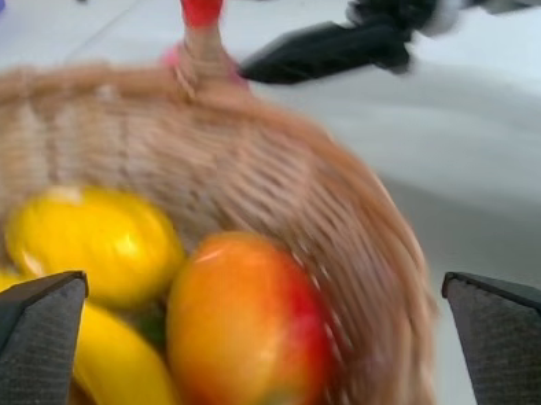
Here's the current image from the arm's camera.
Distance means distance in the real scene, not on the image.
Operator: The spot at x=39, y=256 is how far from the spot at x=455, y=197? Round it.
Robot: 24 cm
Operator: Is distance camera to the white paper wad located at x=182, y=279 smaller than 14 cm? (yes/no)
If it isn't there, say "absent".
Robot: absent
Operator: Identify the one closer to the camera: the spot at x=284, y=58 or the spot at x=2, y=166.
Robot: the spot at x=2, y=166
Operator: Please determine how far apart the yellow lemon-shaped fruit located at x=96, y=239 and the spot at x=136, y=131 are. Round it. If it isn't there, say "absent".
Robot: 5 cm
